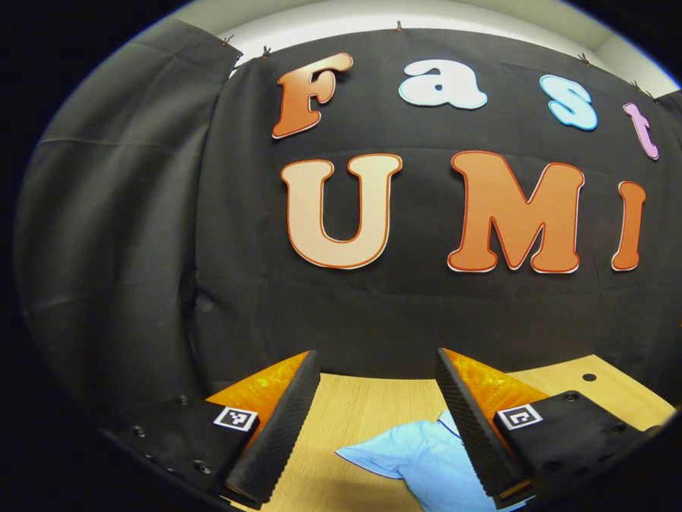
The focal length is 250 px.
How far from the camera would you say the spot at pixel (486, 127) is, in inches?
roughly 17.7 inches

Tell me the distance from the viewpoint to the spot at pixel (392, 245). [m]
roughly 0.574 meters

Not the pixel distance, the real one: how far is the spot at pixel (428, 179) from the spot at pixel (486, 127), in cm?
roughly 23.0 centimeters

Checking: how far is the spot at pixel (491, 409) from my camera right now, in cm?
roughly 6.7 centimeters

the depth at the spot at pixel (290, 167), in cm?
roughly 66.0 centimeters

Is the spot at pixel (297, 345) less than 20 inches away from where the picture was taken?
no

